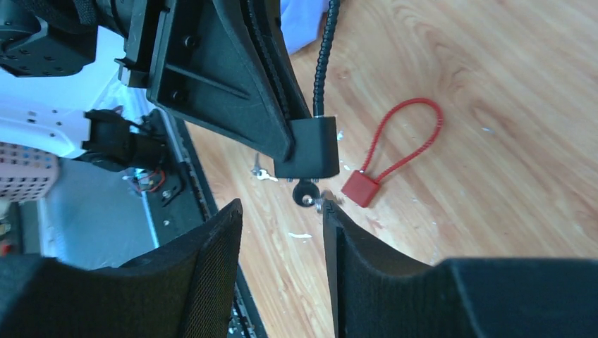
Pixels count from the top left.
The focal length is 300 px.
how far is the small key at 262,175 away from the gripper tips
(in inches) 11.6
